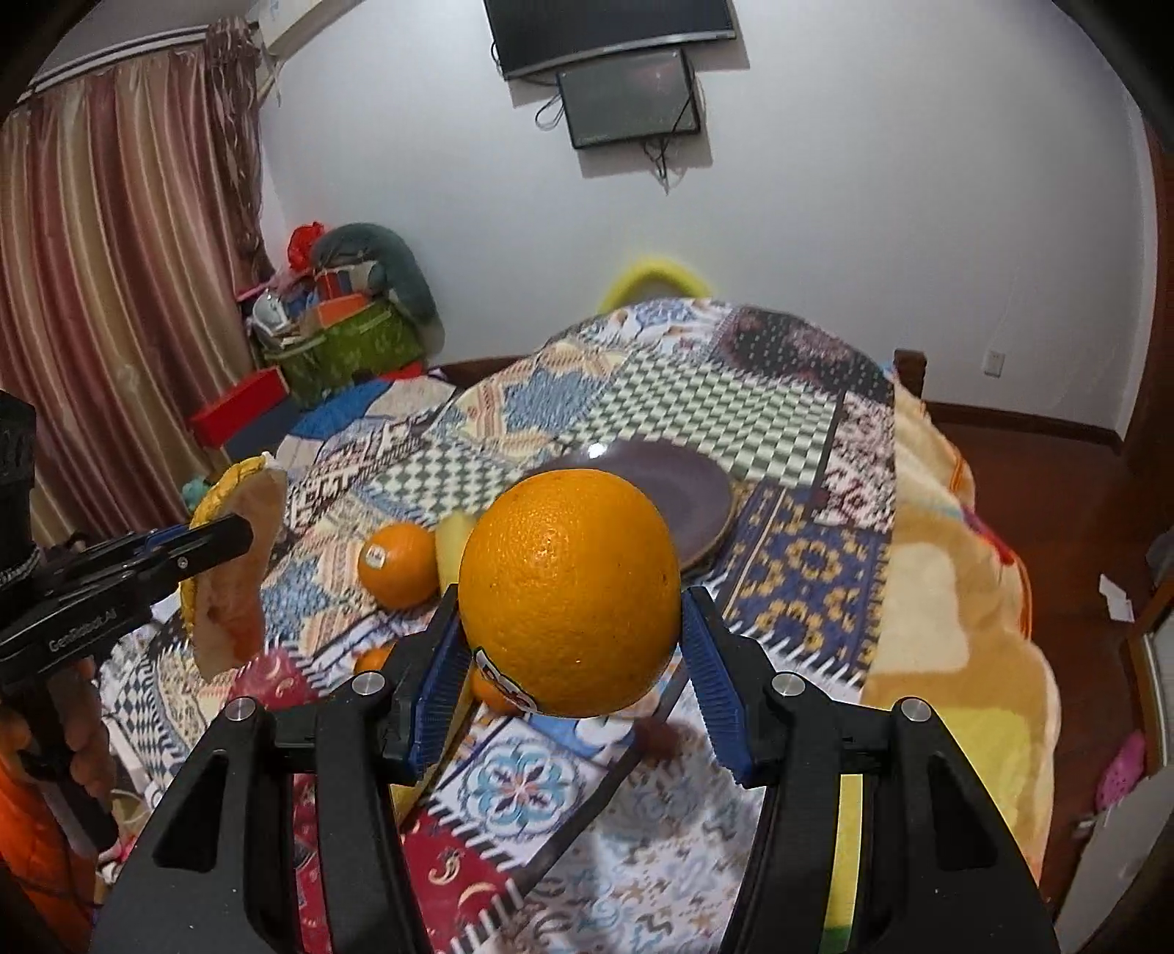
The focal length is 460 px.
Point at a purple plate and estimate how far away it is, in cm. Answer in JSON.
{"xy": [689, 500], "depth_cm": 33.5}
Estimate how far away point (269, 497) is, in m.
0.17
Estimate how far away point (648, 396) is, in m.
0.51
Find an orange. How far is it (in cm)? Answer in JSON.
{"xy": [569, 587], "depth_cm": 9.1}
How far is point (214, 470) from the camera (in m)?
0.99
